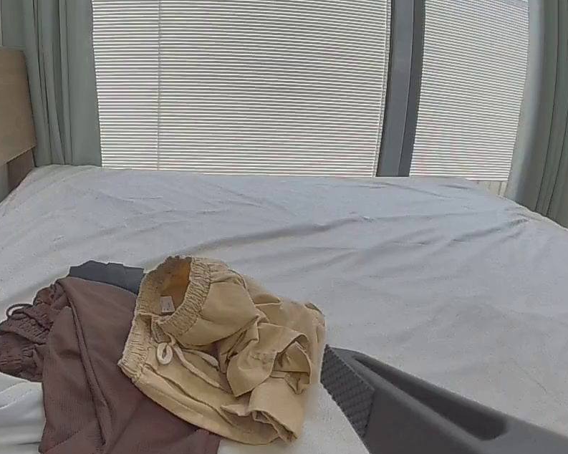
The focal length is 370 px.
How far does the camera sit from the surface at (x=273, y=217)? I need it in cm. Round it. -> 108 cm
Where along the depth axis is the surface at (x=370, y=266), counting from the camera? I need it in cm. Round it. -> 88 cm
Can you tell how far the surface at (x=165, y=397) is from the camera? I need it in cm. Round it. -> 40 cm
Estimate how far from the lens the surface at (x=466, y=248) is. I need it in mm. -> 1052 mm
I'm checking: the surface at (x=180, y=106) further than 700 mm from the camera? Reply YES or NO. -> YES
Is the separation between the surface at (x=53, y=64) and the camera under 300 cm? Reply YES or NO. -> YES
